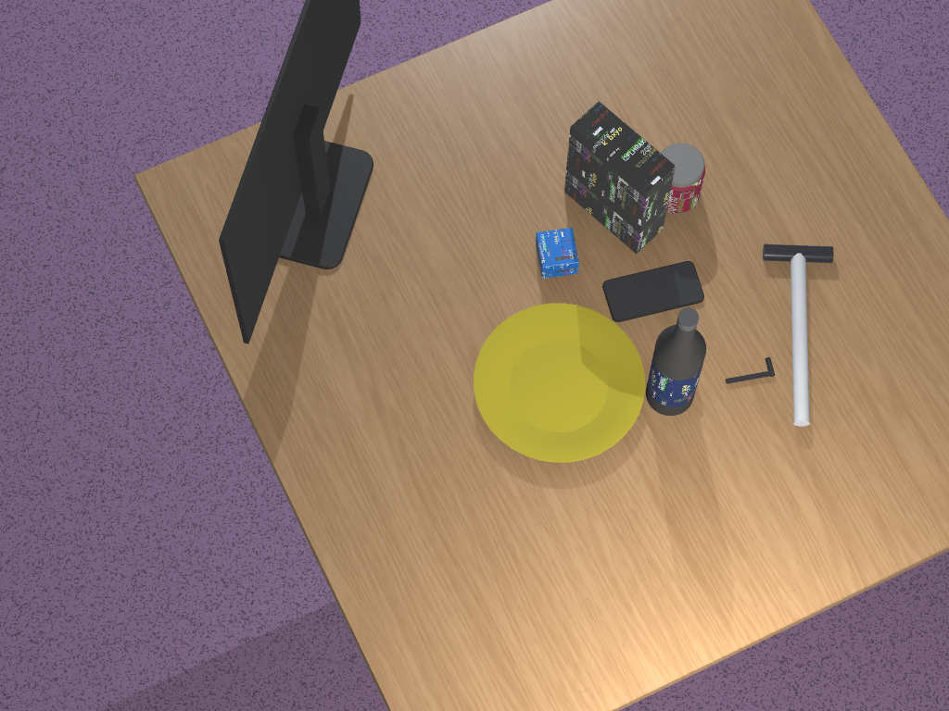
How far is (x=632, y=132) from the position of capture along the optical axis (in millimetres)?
3288

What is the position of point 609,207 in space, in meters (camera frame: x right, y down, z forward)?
(0.214, -0.235, 3.403)

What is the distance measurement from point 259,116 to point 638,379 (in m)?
1.35

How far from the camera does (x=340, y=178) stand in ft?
11.46

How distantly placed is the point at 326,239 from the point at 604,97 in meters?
0.53

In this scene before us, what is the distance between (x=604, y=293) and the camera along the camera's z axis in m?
3.42

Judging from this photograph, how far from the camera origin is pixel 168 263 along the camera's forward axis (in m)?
4.25

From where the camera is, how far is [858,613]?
398.9cm

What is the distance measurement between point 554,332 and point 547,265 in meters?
0.11

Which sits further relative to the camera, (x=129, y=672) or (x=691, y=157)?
(x=129, y=672)

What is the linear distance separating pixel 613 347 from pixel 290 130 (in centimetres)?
61.6

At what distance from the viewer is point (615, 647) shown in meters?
3.21

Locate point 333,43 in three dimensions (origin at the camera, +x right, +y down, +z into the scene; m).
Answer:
(-0.220, -0.487, 3.341)

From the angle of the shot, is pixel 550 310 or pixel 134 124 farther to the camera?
pixel 134 124

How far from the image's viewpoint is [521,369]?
3.37 metres

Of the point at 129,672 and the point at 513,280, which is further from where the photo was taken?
the point at 129,672

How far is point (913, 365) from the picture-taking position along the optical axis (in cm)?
338.4
